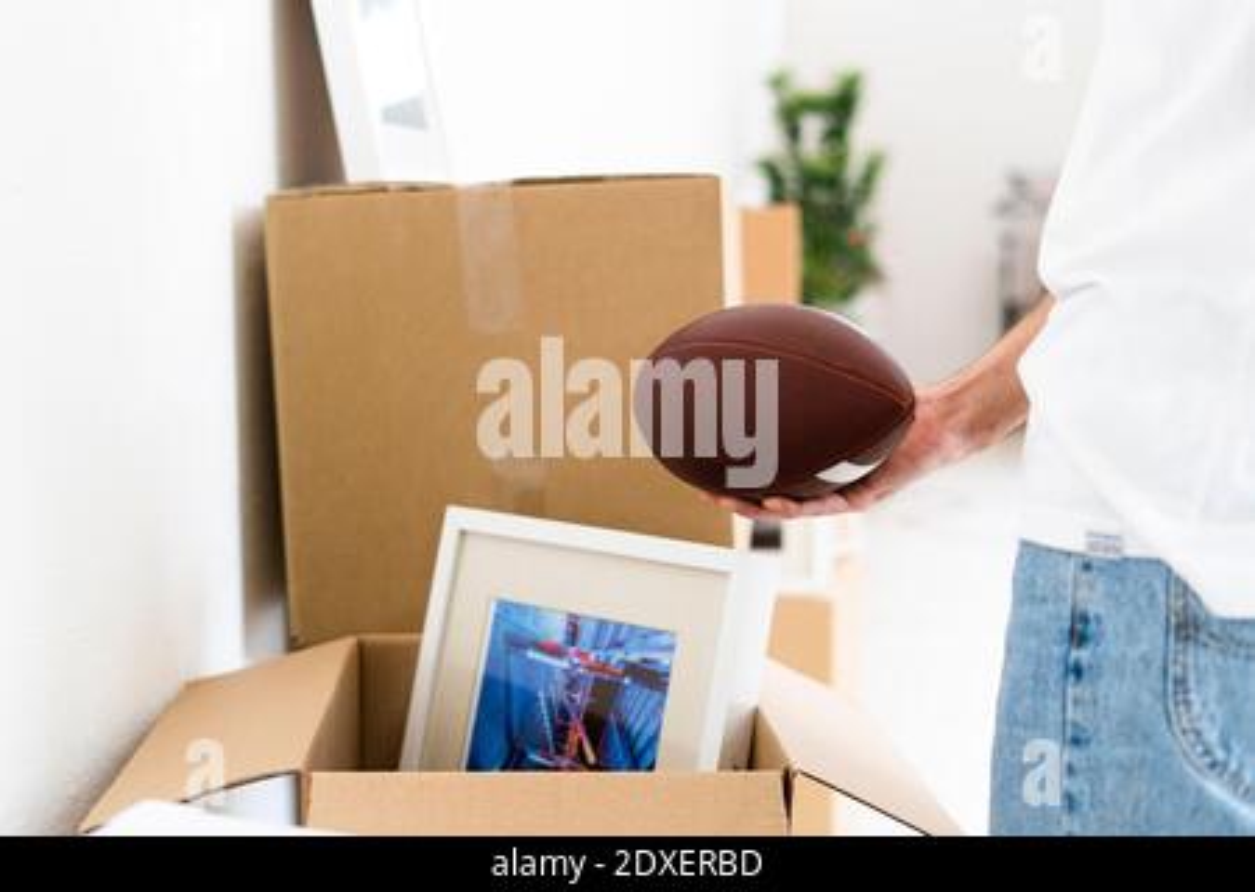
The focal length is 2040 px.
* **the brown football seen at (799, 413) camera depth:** 176.9 cm
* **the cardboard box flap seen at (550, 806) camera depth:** 155.3 cm
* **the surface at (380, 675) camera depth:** 199.9 cm
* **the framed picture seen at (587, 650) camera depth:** 188.8 cm
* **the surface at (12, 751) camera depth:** 155.5 cm
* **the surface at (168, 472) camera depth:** 184.2 cm
